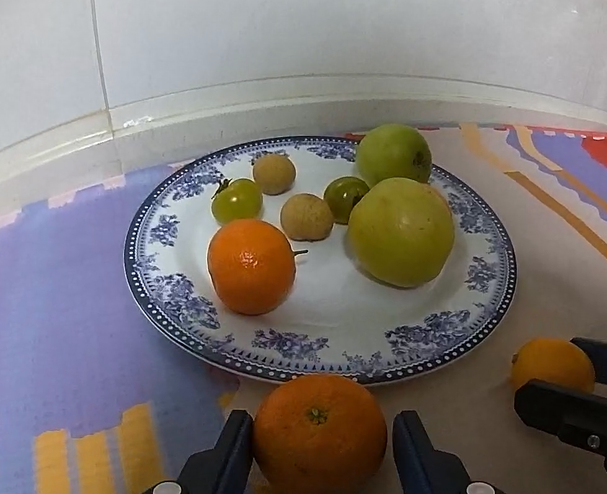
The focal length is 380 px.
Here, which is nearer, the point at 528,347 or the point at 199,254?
the point at 528,347

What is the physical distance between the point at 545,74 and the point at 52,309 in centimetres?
53.2

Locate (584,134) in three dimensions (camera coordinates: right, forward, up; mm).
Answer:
(399, 430, 188)

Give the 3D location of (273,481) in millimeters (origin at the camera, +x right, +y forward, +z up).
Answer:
(-10, 96, -68)

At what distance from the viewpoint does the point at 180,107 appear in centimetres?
26.6

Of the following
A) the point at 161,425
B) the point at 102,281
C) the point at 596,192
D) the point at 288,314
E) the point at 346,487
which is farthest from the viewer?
the point at 596,192

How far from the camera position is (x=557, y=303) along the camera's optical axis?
0.596ft

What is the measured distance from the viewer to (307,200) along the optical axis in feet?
0.666

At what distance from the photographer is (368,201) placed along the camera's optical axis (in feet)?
0.551

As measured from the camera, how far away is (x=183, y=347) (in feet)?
0.457

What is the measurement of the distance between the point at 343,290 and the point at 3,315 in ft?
0.633

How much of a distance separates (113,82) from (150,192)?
94 millimetres

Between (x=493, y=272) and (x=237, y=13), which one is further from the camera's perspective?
(x=237, y=13)

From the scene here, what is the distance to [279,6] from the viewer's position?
0.804 ft

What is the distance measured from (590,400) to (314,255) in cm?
14.6

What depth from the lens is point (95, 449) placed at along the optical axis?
0.376 ft

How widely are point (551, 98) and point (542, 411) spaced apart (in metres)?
0.456

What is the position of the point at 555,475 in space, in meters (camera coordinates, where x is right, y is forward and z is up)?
(0.100, 0.105, -0.084)

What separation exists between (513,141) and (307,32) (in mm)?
250

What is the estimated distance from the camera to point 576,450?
11.2cm

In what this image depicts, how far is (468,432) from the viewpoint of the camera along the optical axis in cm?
12.3

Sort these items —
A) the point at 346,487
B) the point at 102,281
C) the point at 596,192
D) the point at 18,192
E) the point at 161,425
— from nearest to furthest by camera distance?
the point at 346,487 → the point at 161,425 → the point at 102,281 → the point at 18,192 → the point at 596,192

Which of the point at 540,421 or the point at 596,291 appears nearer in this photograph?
the point at 540,421
